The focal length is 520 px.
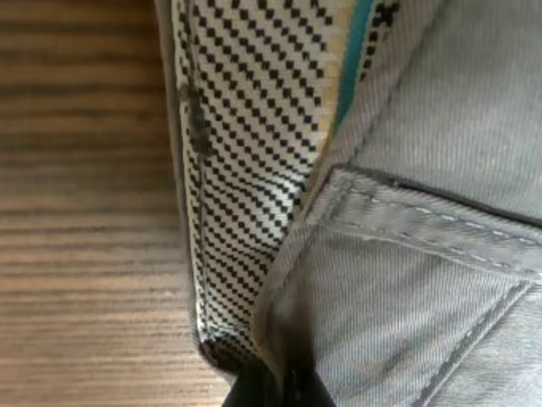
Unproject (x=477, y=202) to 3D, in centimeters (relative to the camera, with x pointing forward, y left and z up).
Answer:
(8.0, -3.2, 0.0)

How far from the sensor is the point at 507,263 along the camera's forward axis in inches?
3.42

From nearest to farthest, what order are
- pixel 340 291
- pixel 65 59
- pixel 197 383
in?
pixel 65 59, pixel 340 291, pixel 197 383

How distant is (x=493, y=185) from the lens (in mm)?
78

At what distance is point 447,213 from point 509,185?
0.010m

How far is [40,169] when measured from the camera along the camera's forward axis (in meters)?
0.076

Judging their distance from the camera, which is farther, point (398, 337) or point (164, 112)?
point (398, 337)

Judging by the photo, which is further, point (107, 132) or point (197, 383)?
point (197, 383)

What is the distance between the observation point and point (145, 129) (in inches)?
2.80

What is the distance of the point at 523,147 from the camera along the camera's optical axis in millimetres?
74

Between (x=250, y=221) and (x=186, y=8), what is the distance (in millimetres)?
33

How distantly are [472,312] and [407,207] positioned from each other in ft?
0.094

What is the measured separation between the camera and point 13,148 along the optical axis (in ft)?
0.242

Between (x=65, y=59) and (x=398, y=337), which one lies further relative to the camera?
(x=398, y=337)

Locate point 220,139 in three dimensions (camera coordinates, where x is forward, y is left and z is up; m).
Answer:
(0.071, 0.007, 0.009)

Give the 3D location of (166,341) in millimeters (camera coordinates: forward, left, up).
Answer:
(104, 21, -27)

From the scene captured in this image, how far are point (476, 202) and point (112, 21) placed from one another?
5.8 cm

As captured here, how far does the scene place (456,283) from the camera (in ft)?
0.292

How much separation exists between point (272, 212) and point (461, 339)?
48 millimetres

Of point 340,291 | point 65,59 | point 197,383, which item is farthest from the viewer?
point 197,383

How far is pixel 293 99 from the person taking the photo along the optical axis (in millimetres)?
69

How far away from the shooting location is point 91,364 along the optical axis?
0.109 meters

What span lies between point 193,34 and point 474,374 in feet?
0.287
